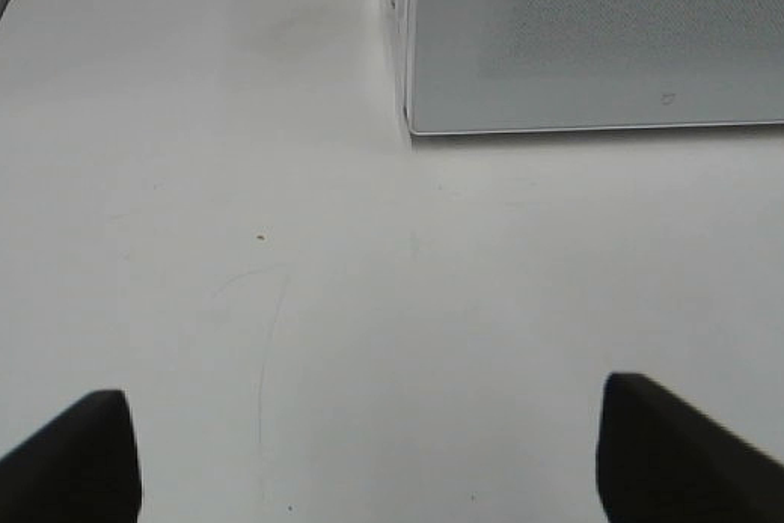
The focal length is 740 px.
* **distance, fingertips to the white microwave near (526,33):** 0.402 m.
